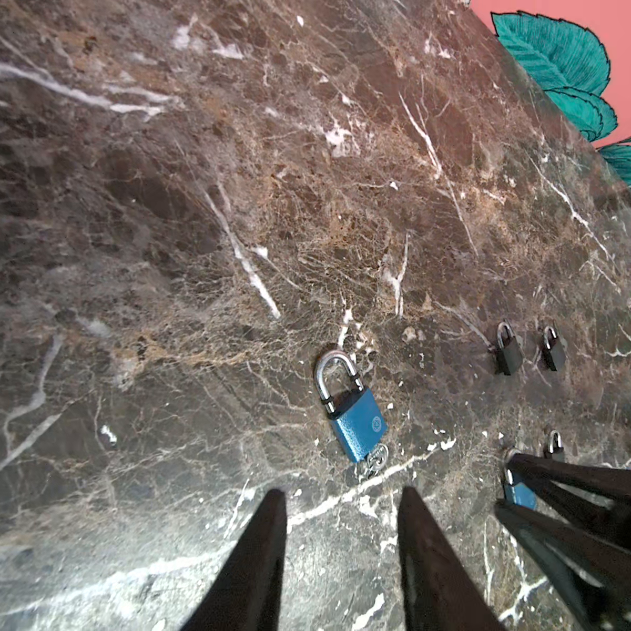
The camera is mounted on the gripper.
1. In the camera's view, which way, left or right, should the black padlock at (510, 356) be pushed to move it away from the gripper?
right
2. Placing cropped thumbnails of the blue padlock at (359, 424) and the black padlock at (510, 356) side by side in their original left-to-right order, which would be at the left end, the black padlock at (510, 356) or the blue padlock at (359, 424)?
the blue padlock
